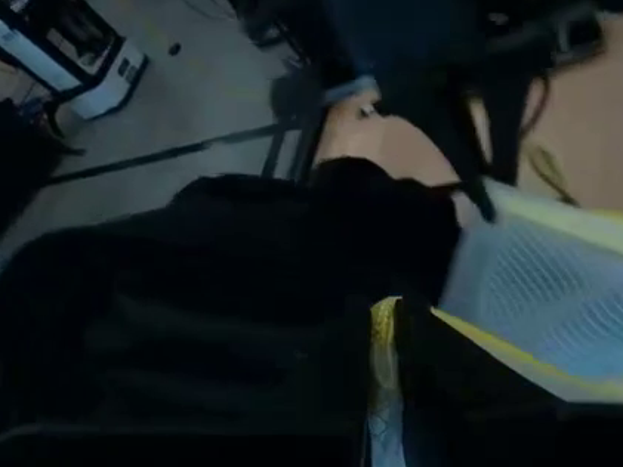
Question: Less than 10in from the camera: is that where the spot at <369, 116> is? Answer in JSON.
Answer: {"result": false}

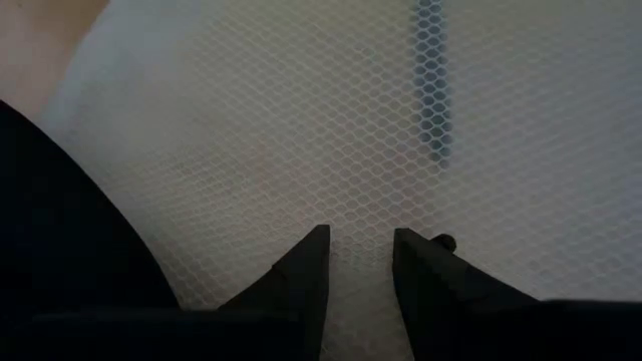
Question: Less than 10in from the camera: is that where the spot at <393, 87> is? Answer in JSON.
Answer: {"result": true}

